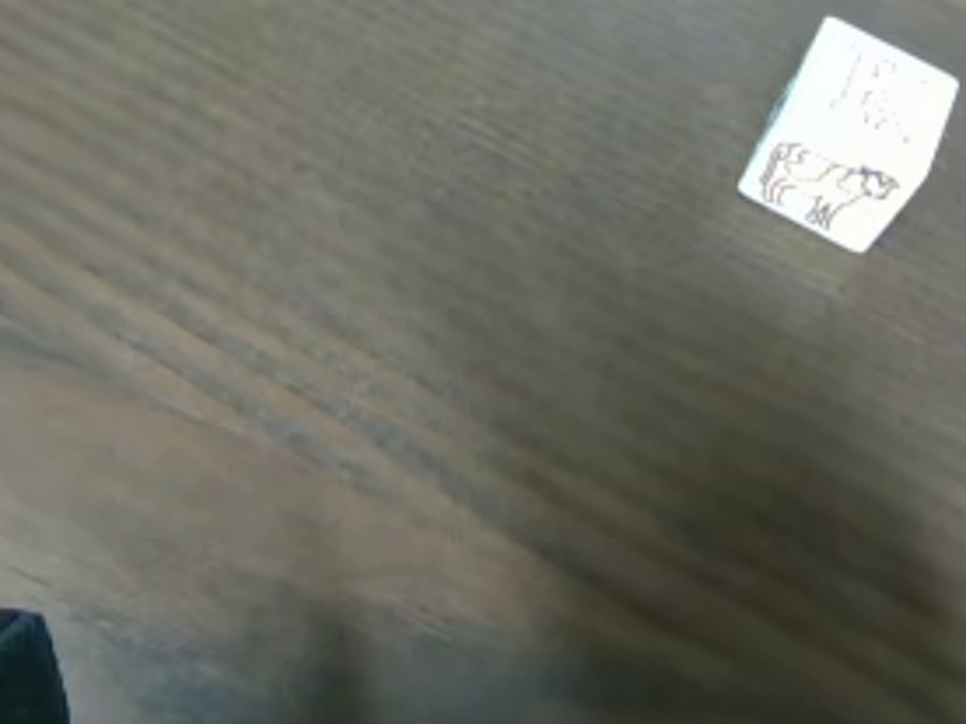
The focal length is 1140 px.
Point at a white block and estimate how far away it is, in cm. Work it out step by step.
Pixel: (855, 131)
Edge pixels: (810, 225), (898, 50)
Size in the image = sqrt((898 - 810)**2 + (225 - 50)**2) = 196 px
Actual size ~ 3.9 cm
Distance = focal length * actual size / size in the image = 1140 * 3.9 / 196 = 22.7 cm
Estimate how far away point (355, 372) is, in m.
0.20
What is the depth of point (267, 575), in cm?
18.2
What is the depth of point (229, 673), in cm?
17.3
